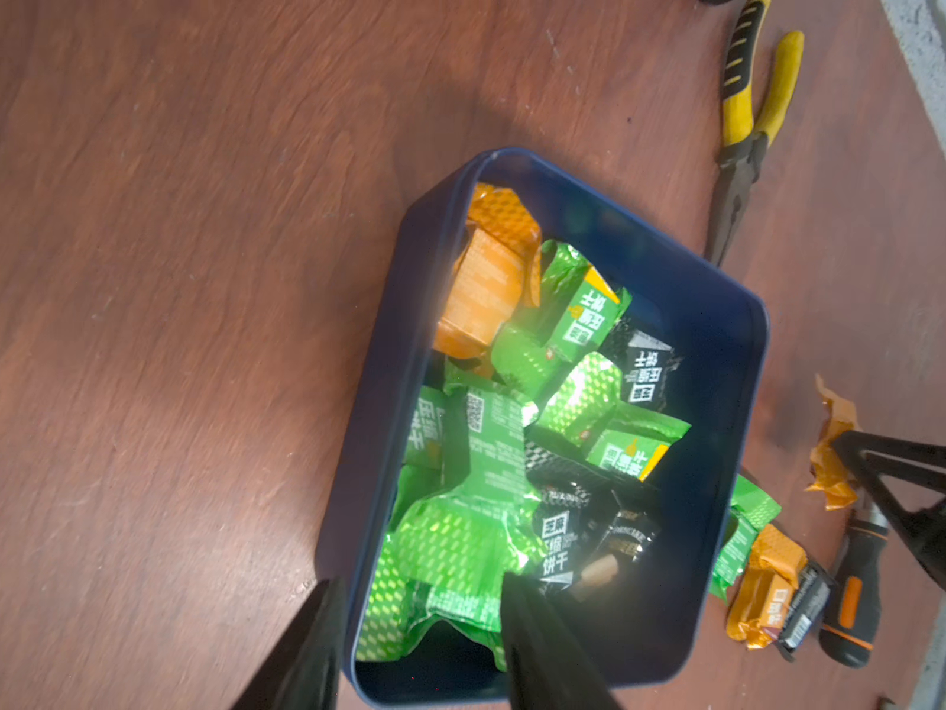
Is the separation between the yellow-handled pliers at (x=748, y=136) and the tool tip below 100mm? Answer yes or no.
No.

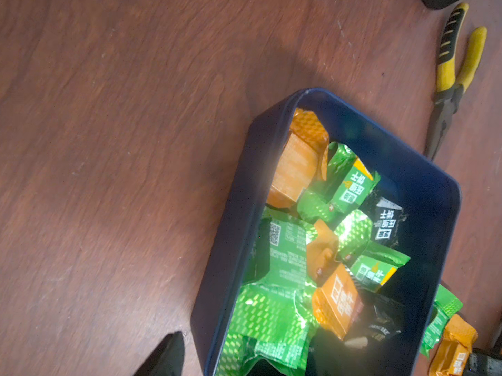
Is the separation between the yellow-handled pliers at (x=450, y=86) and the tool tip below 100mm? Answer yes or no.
No.

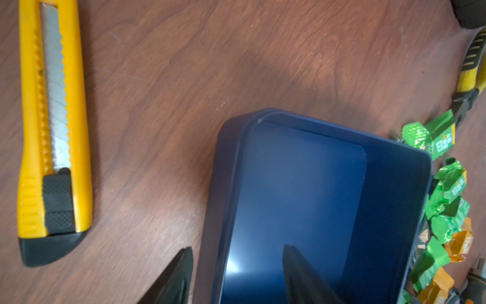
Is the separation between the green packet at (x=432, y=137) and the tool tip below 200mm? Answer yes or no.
No.

